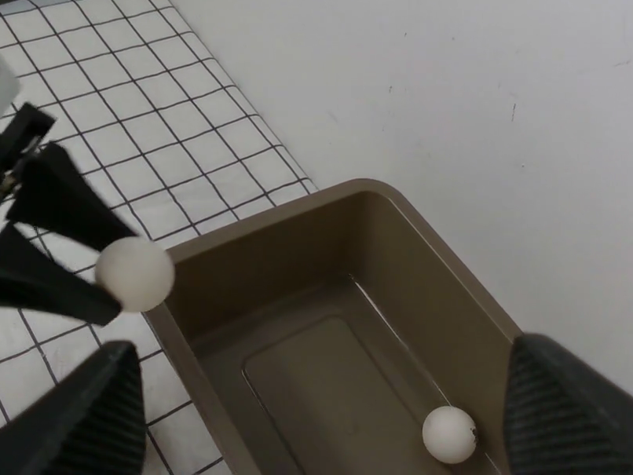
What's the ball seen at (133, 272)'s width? About 4.0 centimetres.
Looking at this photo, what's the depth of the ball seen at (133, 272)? About 36.1 centimetres.
